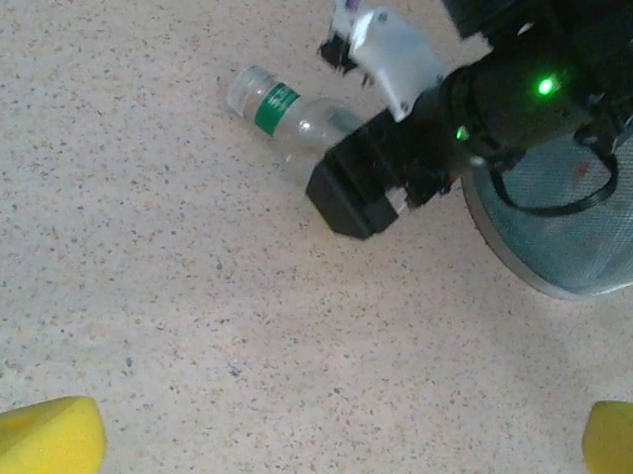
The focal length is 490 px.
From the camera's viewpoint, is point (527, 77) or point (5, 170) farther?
point (5, 170)

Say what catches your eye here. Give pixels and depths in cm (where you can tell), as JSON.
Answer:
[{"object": "clear plastic bottle", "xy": [279, 109]}, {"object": "bin", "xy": [609, 223], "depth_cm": 37.2}]

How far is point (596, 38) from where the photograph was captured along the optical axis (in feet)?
0.626

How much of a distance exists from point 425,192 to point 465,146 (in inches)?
1.60

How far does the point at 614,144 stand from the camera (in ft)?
0.751

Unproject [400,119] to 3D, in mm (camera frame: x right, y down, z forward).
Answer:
(51, -72, 297)

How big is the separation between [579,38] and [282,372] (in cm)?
25.2

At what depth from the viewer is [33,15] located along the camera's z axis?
0.370 m

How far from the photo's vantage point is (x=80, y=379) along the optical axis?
10.90 inches

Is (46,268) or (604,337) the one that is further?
(604,337)

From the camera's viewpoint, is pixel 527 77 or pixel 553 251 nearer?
pixel 527 77

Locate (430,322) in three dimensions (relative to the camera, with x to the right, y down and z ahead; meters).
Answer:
(0.092, 0.069, 0.390)

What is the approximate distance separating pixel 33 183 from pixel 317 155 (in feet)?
0.630

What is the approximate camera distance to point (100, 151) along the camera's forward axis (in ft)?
1.126

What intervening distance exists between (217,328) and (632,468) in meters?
0.271

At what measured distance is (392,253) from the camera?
40.5cm

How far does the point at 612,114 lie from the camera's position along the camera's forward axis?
218 mm

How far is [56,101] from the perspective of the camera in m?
0.347
